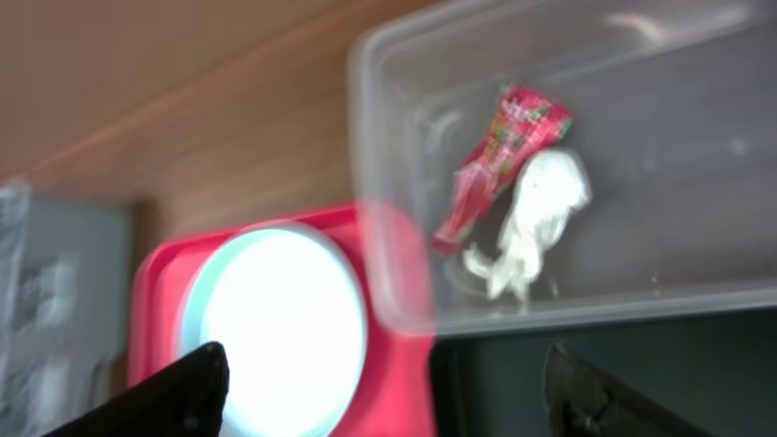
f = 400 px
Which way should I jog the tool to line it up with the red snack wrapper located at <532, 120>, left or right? Right for the red snack wrapper located at <532, 120>.
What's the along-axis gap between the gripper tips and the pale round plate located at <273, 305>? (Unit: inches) It's 8.4 inches.
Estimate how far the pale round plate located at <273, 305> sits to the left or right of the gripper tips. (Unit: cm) About 10.0 centimetres left, I think.
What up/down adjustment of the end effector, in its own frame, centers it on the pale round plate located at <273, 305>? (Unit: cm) You'd move 14.5 centimetres down.
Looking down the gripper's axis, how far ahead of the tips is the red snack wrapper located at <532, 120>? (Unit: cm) 22.1 centimetres in the pointing direction.
